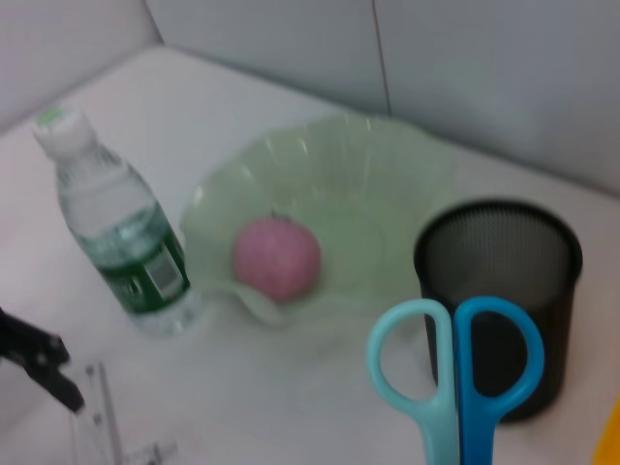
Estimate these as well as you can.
Q: Is it the point at 154,171 or the point at 170,15 that's closer to the camera?
A: point at 154,171
Q: ok so the point at 216,66 and the point at 124,403, which one is further away from the camera in this shot
A: point at 216,66
Q: What is the distance between the point at 170,15 and the point at 241,94, measured point to point (centimetres)? A rough figure will do. Just the number.
A: 18
Q: Which is the closer of the two, the point at 241,94 or the point at 476,42?
A: point at 476,42
Q: i need the depth for the point at 419,101
Answer in centimetres. A rough figure will do. Just the number.
A: 56
